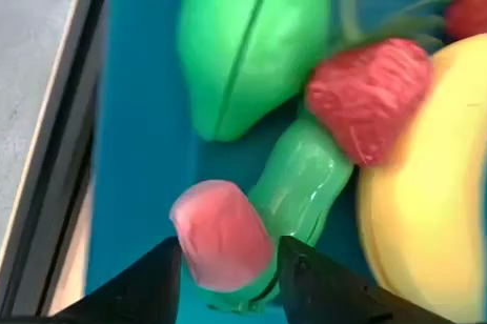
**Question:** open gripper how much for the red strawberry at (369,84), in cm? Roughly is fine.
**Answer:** Roughly 3 cm.

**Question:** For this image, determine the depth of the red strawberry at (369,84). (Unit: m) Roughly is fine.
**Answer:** Roughly 0.09 m.

